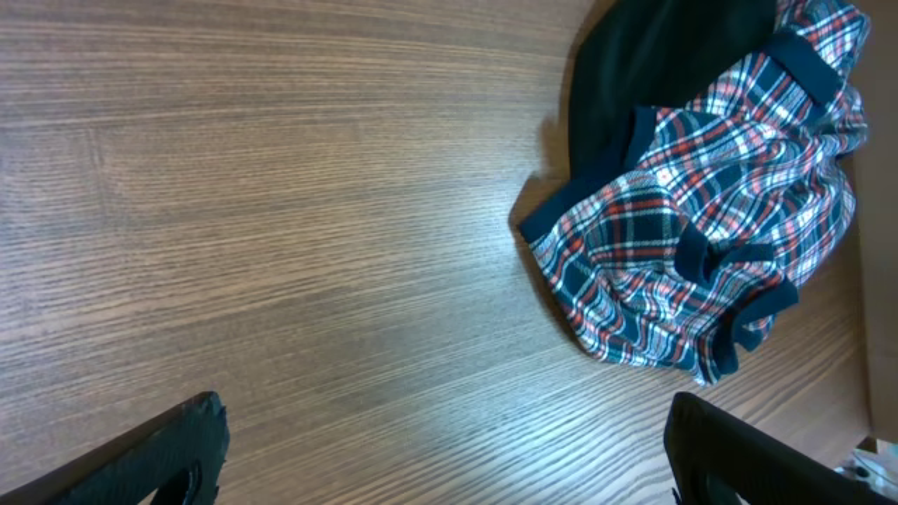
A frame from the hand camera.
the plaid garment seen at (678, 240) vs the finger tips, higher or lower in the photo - Higher
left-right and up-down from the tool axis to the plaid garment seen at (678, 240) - Right 6.6 inches, down 2.6 inches
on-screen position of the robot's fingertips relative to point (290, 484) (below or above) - Above
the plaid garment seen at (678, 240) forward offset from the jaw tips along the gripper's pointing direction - 9.2 inches
